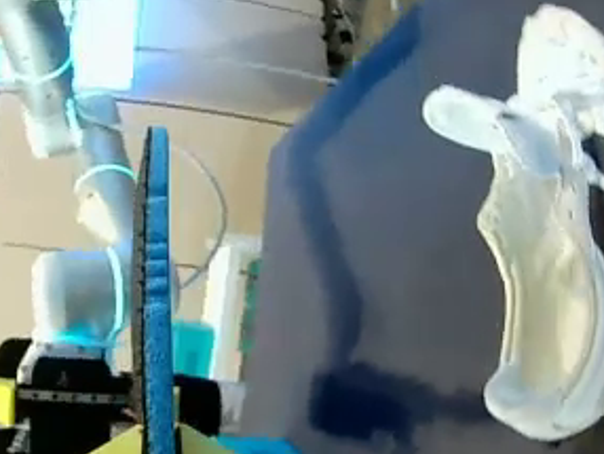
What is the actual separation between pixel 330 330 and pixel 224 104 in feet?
6.028

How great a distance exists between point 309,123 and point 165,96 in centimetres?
150.4

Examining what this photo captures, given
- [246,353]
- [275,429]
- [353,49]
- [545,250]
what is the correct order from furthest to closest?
[353,49], [246,353], [275,429], [545,250]

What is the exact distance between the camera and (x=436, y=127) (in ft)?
0.816

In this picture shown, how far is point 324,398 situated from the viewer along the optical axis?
0.671m

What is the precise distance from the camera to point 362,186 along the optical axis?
2.203 feet

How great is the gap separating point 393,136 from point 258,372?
0.637 metres

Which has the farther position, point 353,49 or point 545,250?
point 353,49

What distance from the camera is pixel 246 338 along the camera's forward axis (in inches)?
71.23

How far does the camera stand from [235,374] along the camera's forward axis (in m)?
1.718

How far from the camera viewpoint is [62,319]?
431 mm

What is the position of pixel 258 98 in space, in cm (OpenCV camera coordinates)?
(-21.0, -69.9, 236.5)

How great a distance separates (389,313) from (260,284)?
0.578 meters

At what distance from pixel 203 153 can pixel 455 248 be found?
1.934 metres

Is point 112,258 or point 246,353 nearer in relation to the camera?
point 112,258

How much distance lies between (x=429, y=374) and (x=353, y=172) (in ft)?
1.148

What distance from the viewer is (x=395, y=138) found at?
58.9cm

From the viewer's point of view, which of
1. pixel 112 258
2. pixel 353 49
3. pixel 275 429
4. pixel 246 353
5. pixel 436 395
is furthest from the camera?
pixel 353 49

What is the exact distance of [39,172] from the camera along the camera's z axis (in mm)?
1929

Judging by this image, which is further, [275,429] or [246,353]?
[246,353]

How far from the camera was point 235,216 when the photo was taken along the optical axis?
2293 millimetres

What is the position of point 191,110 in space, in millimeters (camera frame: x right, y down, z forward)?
(-548, -606, 2207)

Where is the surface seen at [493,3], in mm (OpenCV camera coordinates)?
(219, -229, 401)
